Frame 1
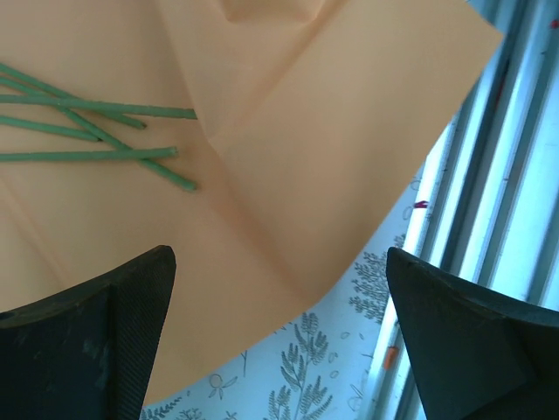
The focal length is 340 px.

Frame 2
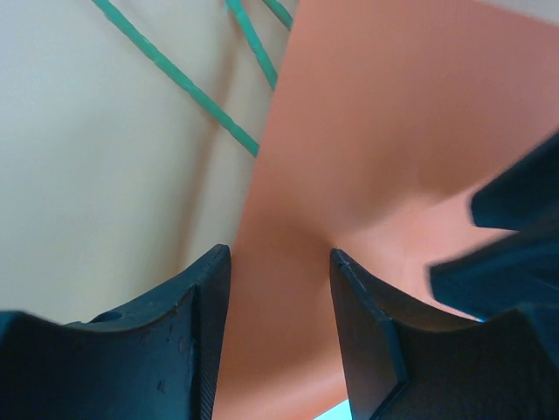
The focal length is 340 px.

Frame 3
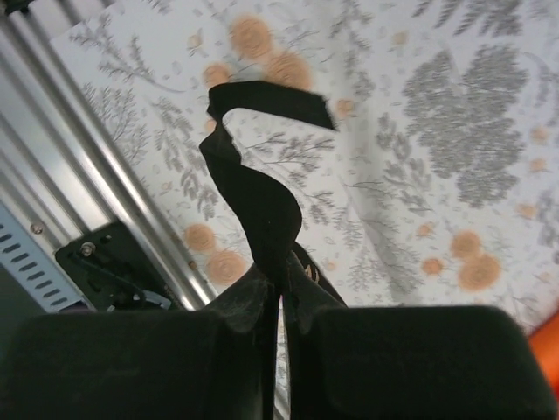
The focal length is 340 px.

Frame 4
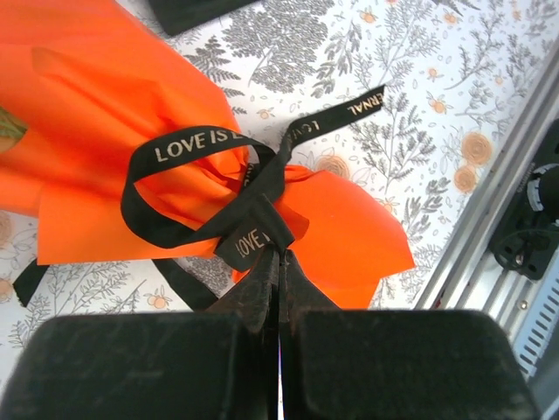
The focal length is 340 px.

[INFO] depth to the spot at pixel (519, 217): 0.38 m
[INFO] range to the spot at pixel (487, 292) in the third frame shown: 0.37 m
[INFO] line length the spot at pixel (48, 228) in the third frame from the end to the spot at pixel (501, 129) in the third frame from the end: 0.22 m
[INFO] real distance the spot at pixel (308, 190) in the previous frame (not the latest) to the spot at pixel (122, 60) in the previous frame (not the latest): 0.18 m
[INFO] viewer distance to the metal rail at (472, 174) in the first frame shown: 0.19 m
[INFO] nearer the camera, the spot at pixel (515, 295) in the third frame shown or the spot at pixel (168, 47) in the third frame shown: the spot at pixel (168, 47) in the third frame shown
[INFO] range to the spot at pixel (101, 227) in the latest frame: 0.25 m
